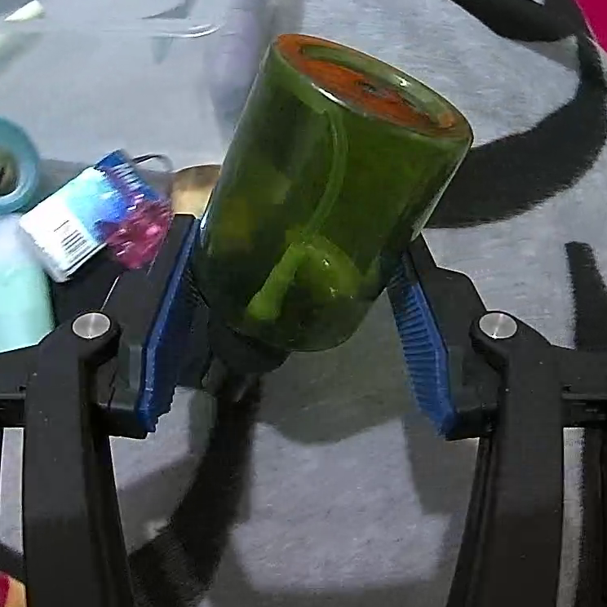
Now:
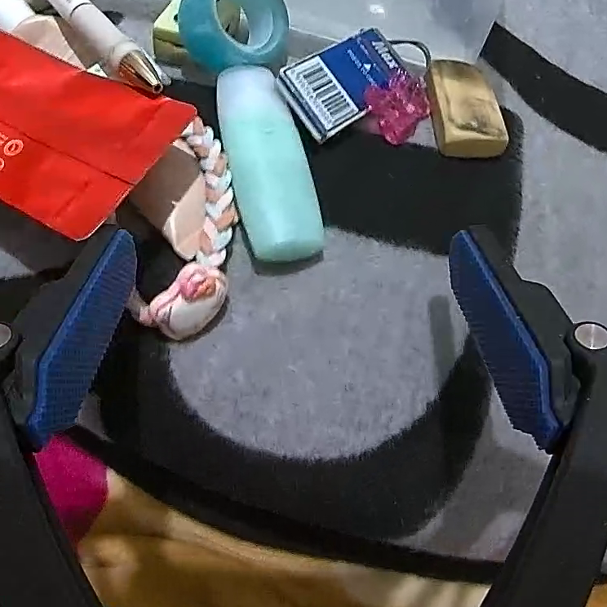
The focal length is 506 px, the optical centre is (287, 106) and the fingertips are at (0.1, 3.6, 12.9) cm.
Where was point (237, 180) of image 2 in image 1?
out of view
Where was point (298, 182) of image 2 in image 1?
[30, 329]
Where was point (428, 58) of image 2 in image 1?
[172, 170]
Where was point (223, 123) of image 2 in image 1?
out of view
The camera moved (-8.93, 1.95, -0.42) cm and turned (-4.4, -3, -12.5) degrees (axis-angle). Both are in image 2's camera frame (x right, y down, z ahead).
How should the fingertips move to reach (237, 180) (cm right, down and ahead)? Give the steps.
In image 1: out of view, so can't triangulate
Estimated depth ≈ 14.7 cm
Right of the camera = (x - centre x) × depth / focal length = (237 - 287) × 14.7 / 506 = -1.5 cm
Down from the camera = (y - centre y) × depth / focal length = (180 - 106) × 14.7 / 506 = 2.1 cm
From the fingertips = (right, down, depth) - fingertips = (-1.5, 2.1, 14.7) - (0.1, 3.6, 12.9) = (-1.6, -1.5, 1.8) cm
Would the fingertips close on that exact spot? no
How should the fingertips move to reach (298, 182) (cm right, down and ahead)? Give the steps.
In image 1: (30, 329)
Lens distortion: too large to triangulate
Estimated depth ≈ 14.7 cm
Right of the camera = (x - centre x) × depth / focal length = (298 - 287) × 14.7 / 506 = 0.3 cm
Down from the camera = (y - centre y) × depth / focal length = (182 - 106) × 14.7 / 506 = 2.2 cm
From the fingertips = (right, down, depth) - fingertips = (0.3, 2.2, 14.7) - (0.1, 3.6, 12.9) = (0.2, -1.4, 1.8) cm
Would the fingertips close on that exact spot? no
